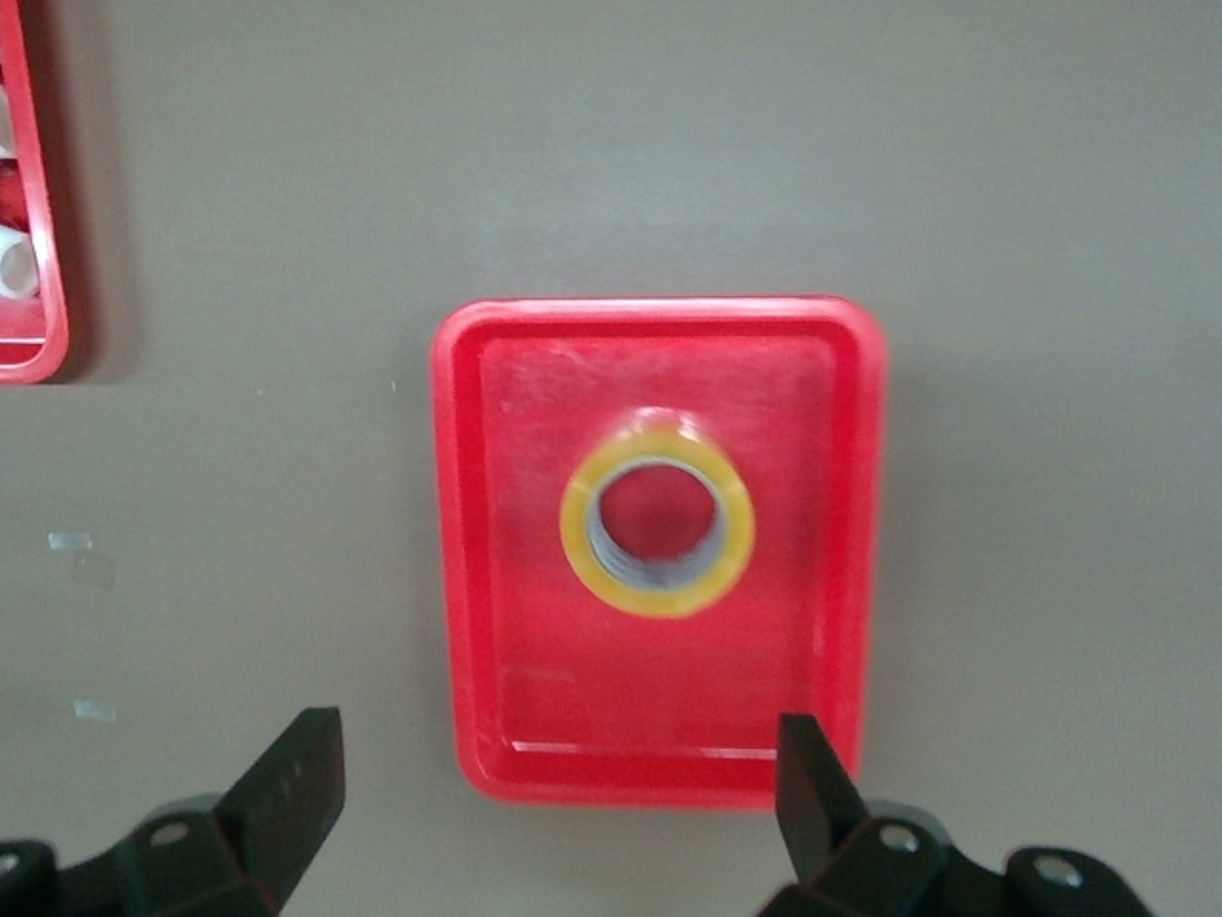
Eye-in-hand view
[request] A slot cut to match the width of the tape is used for the tray near (554, 421). Is the slot too wide or too narrow for it? Answer in JSON.
[reply] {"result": "too narrow"}
[request] Which would take fewer copies to span the length of a table: the tray near (554, 421) or the tape? Answer in JSON.
[reply] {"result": "the tray"}
